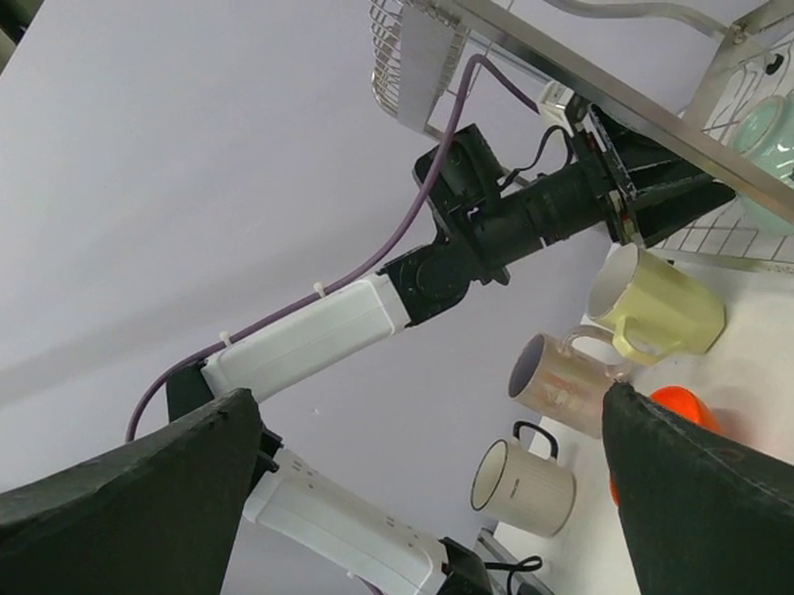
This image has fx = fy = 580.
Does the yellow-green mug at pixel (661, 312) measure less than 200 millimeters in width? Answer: yes
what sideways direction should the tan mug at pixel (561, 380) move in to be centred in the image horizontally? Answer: left
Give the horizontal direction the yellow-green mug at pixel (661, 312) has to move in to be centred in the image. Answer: left
